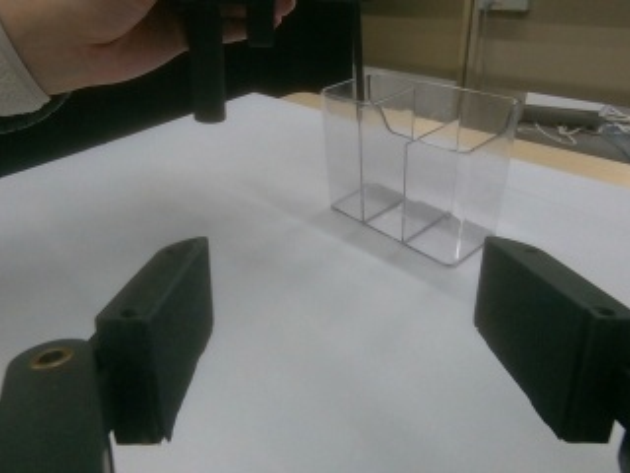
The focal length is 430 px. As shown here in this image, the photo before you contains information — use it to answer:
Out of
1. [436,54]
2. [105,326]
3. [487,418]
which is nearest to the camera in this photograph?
[105,326]

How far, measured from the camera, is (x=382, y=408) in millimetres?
213

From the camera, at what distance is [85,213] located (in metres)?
0.39

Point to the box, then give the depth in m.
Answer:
(422, 162), 0.270 m

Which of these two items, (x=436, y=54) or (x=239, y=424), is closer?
(x=239, y=424)

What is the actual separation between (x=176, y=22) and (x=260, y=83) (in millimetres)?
603

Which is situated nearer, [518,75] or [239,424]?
[239,424]

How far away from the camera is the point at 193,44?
28.1 cm

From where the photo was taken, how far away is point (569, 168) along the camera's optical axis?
1.452 feet

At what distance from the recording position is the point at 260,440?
0.669 feet

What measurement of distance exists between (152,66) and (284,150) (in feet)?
0.66

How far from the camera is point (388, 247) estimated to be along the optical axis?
0.32 meters

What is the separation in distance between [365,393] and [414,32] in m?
1.69

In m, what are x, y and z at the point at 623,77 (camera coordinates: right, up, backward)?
(0.923, 0.475, -1.292)

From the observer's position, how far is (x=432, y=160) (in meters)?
0.26

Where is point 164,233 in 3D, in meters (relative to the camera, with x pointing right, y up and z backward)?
(-0.126, 0.002, -0.355)

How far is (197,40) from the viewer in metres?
0.28

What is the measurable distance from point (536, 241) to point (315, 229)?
0.16 meters
